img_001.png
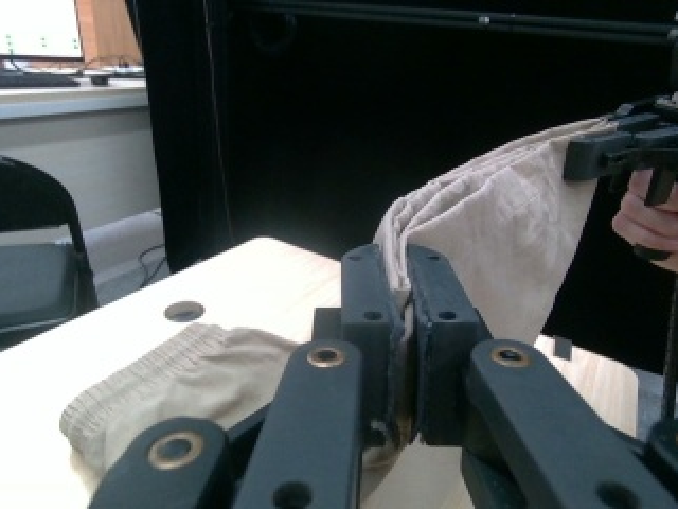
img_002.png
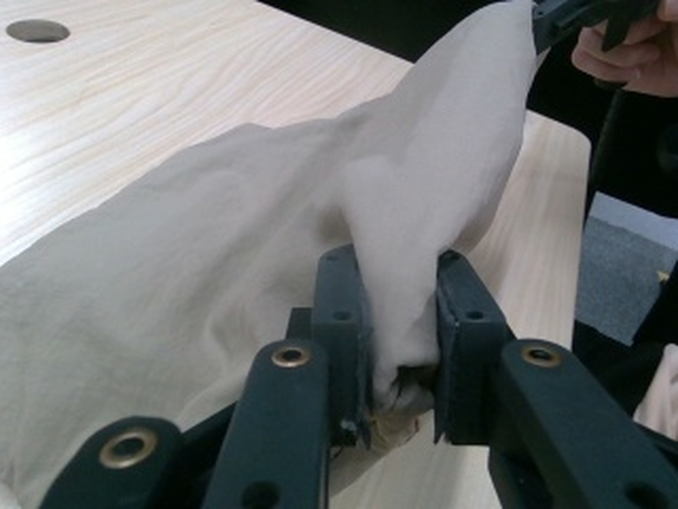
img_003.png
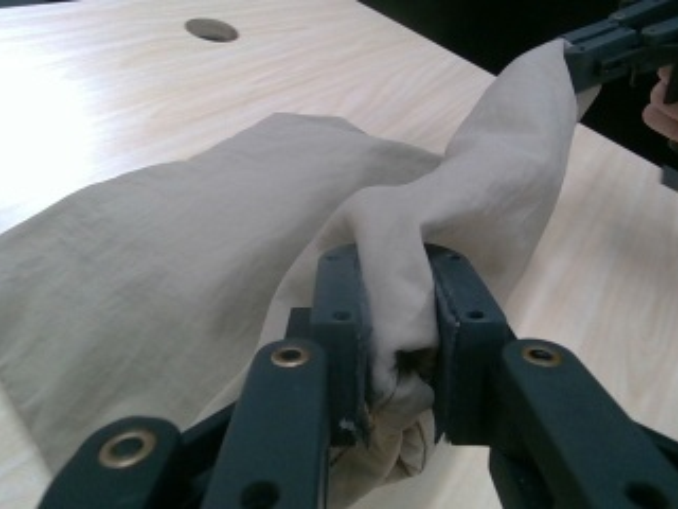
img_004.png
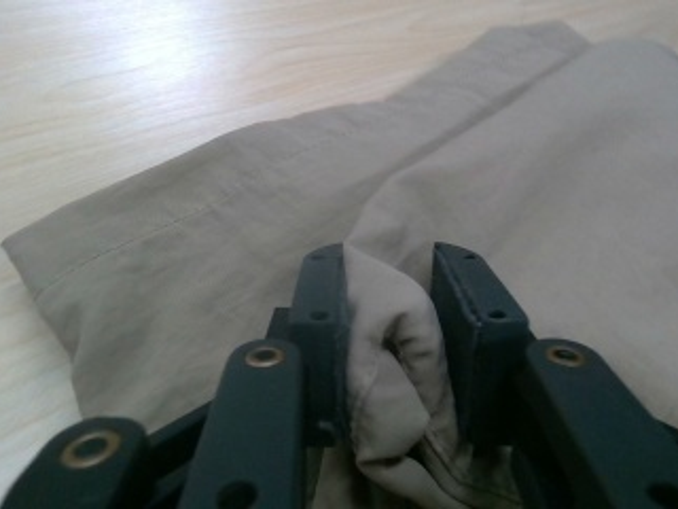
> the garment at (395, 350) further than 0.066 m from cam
Yes.
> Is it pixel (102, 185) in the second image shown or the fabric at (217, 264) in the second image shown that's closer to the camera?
Pretty sure it's the fabric at (217, 264) in the second image shown.
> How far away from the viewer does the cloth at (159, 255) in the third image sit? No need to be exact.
0.2 m from the camera.
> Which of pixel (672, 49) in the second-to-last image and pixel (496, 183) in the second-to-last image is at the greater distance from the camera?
The more distant is pixel (672, 49) in the second-to-last image.
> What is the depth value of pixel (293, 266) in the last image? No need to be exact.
It's roughly 0.1 m from the lens.
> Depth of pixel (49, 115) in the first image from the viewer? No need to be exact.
Depth: 1.5 m.
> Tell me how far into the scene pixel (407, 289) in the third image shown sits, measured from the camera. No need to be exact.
0.1 m from the camera.
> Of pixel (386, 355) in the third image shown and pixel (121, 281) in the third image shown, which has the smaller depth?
Going with pixel (386, 355) in the third image shown.
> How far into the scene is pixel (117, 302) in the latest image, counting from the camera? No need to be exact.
I'd estimate 0.1 m.
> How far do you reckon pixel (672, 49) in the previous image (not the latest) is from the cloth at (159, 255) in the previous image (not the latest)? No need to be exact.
Looks like 0.3 m.
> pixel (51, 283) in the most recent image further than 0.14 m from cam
No.
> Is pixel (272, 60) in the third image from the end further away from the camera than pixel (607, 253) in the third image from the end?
No.
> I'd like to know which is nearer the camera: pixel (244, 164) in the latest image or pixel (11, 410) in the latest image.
I'd say pixel (11, 410) in the latest image.
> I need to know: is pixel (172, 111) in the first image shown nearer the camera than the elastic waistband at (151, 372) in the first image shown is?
No.
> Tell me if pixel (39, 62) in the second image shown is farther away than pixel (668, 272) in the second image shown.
No.
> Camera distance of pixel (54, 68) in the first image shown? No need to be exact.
It's 1.8 m away.
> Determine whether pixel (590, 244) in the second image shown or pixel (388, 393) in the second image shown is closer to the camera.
Pixel (388, 393) in the second image shown is closer to the camera.
